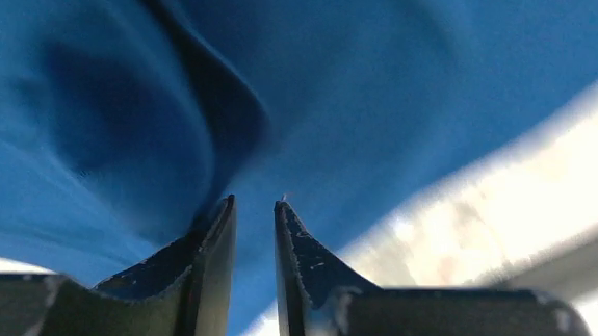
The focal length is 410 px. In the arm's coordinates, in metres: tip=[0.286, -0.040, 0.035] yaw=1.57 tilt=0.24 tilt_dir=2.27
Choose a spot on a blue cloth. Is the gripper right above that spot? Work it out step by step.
Blue cloth: pixel (146, 63)
Going straight down, the gripper lands at: (247, 169)
Gap right in the picture ≈ -0.030 m
Gap up in the picture ≈ 0.052 m
Picture right, in the arm's axes = (cos(yaw), sin(yaw)) = (cos(1.57), sin(1.57)) = (0.001, 1.000)
Picture up, in the arm's axes = (-sin(yaw), cos(yaw)) = (-1.000, 0.001)
Move = gap right × picture right + gap up × picture up = -0.030 × (0.001, 1.000) + 0.052 × (-1.000, 0.001) = (-0.052, -0.030) m
Target = tip + move = (0.286, -0.040) + (-0.052, -0.030) = (0.234, -0.070) m
Distance to move = √((-0.052)² + (-0.030)²) = 0.060 m
Lined up (within 0.02 m)? 0.060 ≥ 0.02, so no
